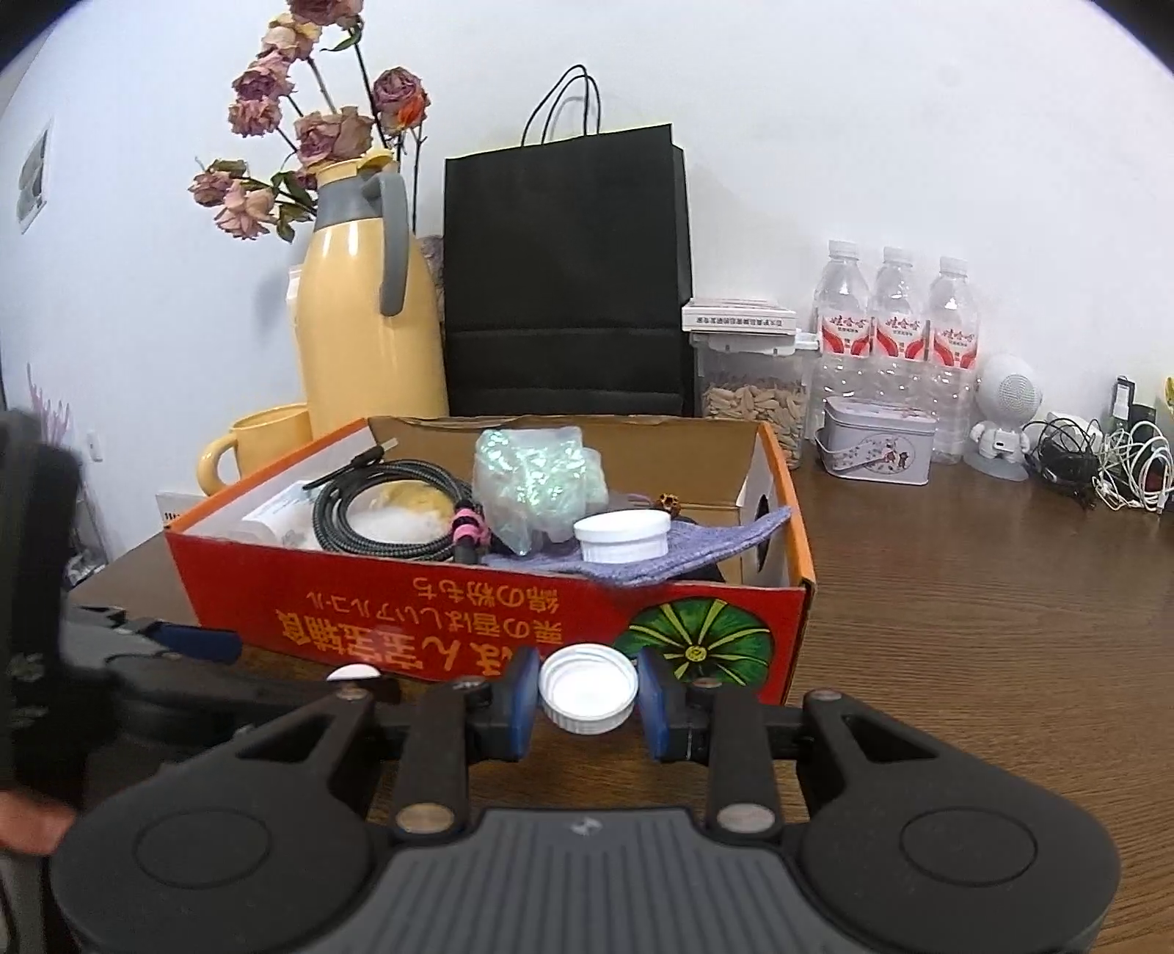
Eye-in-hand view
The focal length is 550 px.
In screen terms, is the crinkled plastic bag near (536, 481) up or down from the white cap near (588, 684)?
Up
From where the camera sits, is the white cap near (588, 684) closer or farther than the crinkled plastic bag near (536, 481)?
Closer
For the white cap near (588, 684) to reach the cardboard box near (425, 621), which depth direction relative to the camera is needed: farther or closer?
Farther
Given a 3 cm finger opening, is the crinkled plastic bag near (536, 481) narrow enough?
No
